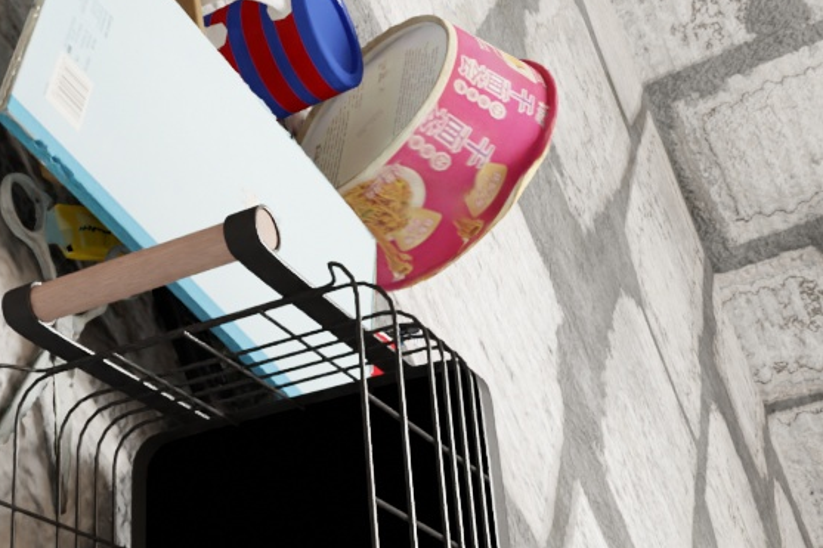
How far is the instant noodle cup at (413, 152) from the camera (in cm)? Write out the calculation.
Opposite edges: (549, 71), (378, 281)
Real span ≈ 16.8 cm
Apparent span = √((549 - 378)² + (281 - 71)²) = 271 px
Focal length ≈ 1360 px
Distance = focal length × real span / apparent span = 1360 × 16.8 / 271 = 84.3 cm
